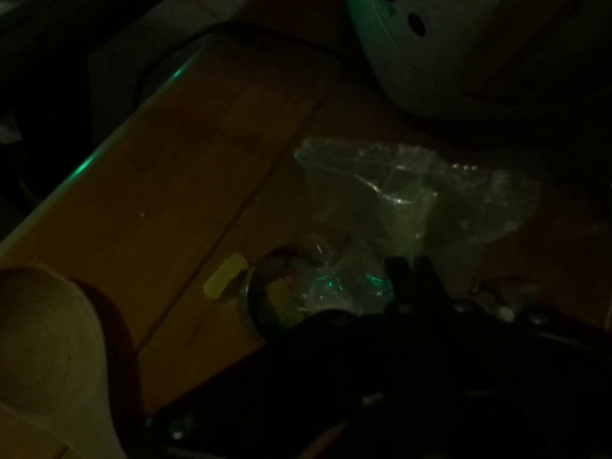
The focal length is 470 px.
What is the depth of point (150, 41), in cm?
117.9
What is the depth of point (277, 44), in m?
0.335
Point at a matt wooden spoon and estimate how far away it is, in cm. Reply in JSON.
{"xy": [36, 347], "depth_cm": 21.9}
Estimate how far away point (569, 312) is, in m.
0.386
